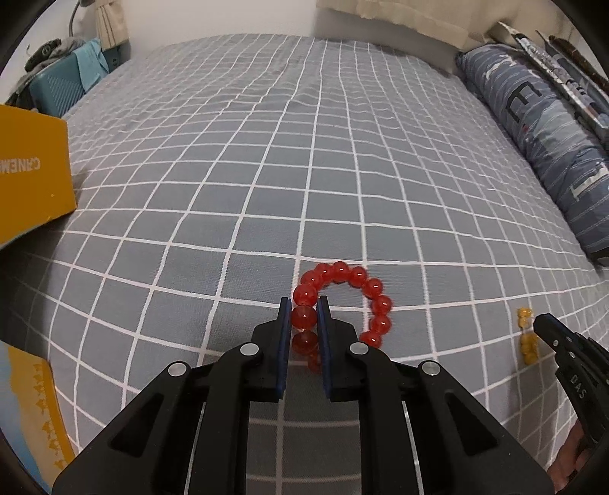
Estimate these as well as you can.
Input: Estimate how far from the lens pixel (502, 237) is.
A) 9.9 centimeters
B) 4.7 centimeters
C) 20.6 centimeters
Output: C
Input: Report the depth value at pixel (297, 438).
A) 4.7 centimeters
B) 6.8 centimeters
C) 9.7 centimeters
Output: C
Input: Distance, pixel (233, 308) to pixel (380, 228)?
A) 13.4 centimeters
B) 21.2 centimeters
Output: A
